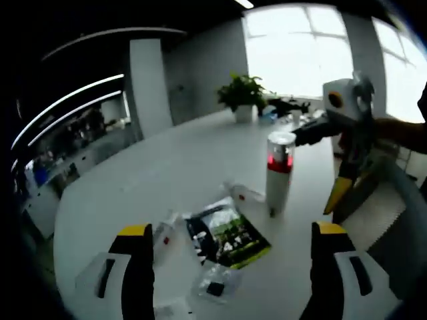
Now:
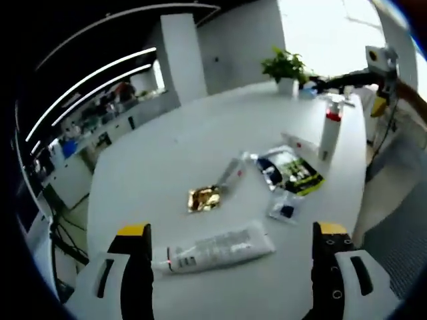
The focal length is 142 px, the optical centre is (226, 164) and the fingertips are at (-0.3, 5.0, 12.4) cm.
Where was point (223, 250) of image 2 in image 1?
out of view
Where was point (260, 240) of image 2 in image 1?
[184, 316]
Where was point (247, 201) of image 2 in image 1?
[174, 273]
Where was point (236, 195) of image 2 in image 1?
[163, 267]
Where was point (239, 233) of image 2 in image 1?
[162, 309]
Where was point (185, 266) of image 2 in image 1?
out of view
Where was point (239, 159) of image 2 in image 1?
[167, 222]
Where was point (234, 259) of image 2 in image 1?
out of view
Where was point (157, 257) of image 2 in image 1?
out of view
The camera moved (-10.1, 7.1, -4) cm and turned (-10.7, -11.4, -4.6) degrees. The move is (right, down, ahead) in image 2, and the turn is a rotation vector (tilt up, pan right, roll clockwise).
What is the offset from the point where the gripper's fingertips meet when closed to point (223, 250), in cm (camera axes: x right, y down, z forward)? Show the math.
In image 1: out of view, so can't triangulate
Depth by eye ≈ 17.3 cm
Right of the camera ≈ -0.4 cm
Down from the camera ≈ 12.0 cm
From the fingertips = (right, down, depth) - fingertips = (-0.4, 12.0, 17.3) - (-0.3, 5.0, 12.4) = (-0.1, 7.0, 4.9) cm
Would closing now pinch that exact spot? no
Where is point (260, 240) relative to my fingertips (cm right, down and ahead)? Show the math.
In image 1: (184, 316)
Lens distortion: too large to triangulate
Depth by eye ≈ 18.3 cm
Right of the camera ≈ 5.0 cm
Down from the camera ≈ 11.1 cm
From the fingertips = (right, down, depth) - fingertips = (5.0, 11.1, 18.3) - (-0.3, 5.0, 12.4) = (5.3, 6.1, 5.9) cm
Would closing now pinch that exact spot? no
